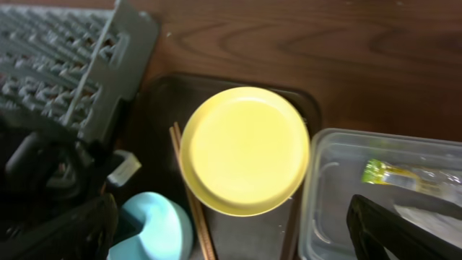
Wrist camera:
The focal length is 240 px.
TCP lateral offset to the small green-and-yellow snack wrapper seen at (403, 175)	0.194 m right
gripper advance to level with the small green-and-yellow snack wrapper seen at (403, 175)	0.144 m
